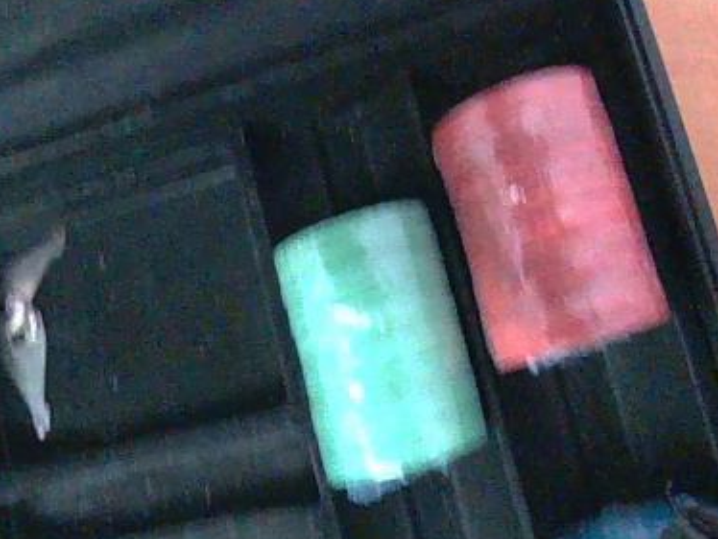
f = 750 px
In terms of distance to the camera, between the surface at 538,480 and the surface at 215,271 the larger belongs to the surface at 215,271.
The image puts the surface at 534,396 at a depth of 18.0 centimeters.
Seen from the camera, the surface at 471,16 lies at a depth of 17.2 centimeters.
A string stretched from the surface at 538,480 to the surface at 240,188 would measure 10.0 centimeters.
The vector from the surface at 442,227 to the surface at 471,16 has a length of 4.8 centimeters.
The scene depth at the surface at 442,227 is 18.0 centimeters.
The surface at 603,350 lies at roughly 17.9 centimeters from the camera.
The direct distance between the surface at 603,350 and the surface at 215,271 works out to 10.2 centimeters.
